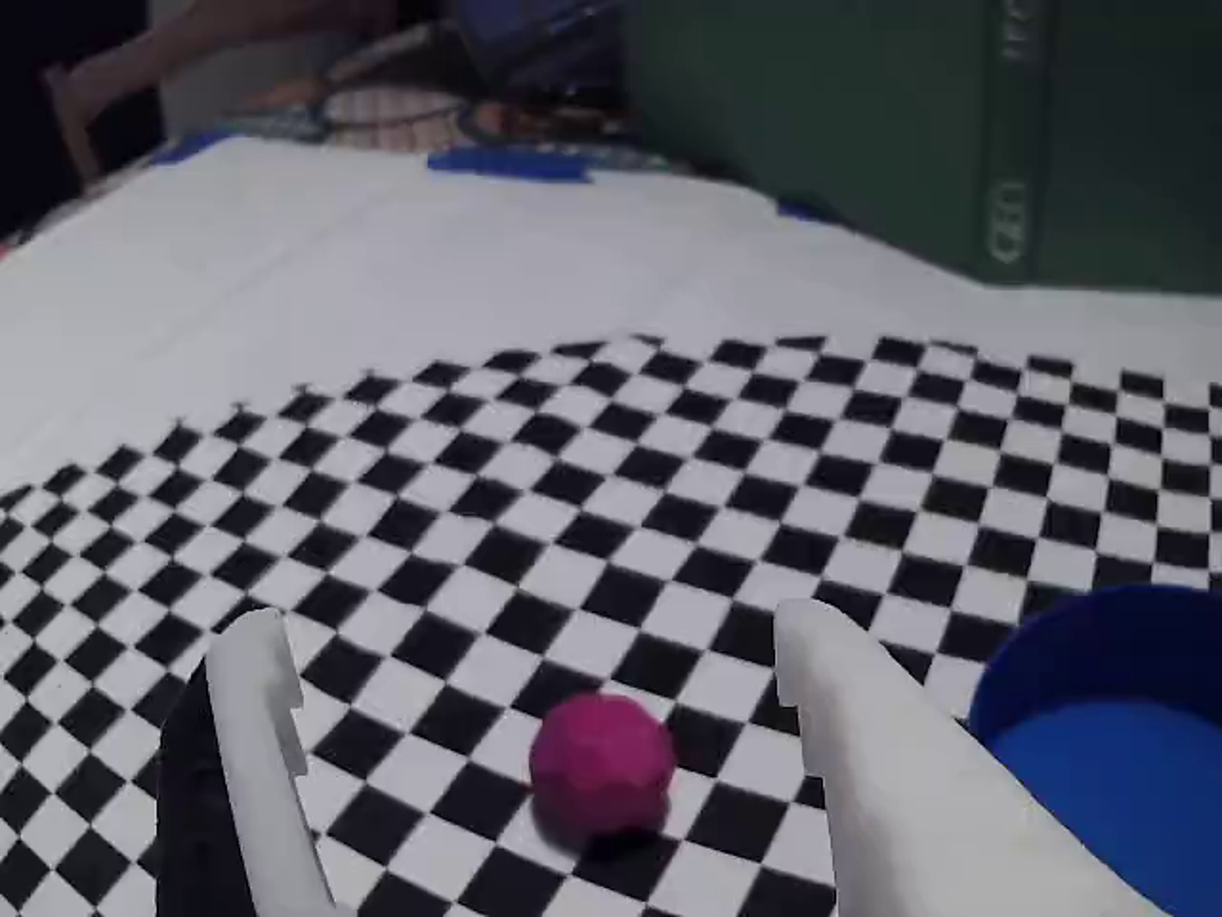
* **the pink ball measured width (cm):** 3.2
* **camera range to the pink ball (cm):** 22.2
